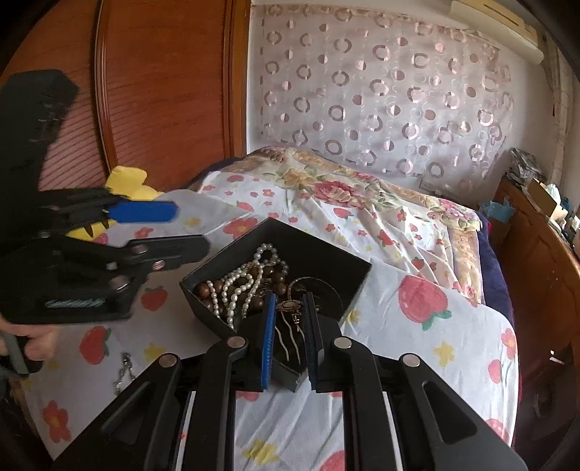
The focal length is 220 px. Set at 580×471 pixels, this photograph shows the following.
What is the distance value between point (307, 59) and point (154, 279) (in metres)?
2.03

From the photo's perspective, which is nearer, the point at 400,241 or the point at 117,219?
the point at 117,219

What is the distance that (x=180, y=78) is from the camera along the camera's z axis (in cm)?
69.0

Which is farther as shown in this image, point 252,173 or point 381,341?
point 252,173

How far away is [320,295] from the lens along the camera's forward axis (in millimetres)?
227

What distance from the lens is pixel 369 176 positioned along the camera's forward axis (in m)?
1.18

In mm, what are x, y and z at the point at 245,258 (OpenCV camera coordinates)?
(-48, 15, 242)

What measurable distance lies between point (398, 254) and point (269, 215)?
1.571 ft

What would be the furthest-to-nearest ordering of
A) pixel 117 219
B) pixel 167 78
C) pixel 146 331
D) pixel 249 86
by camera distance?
1. pixel 249 86
2. pixel 167 78
3. pixel 146 331
4. pixel 117 219

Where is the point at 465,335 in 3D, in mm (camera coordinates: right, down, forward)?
(219, 113, 194)

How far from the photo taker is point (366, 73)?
1.32 metres

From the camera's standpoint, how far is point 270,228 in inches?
10.07

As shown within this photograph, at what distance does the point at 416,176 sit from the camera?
1.66 m

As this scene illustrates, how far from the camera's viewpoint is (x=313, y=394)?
16.0cm

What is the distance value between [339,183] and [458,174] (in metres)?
1.27

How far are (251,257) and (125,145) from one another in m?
0.79

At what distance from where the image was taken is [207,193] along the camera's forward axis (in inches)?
32.60

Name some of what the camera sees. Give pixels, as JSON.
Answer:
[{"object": "metal hairpin", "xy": [290, 326]}]
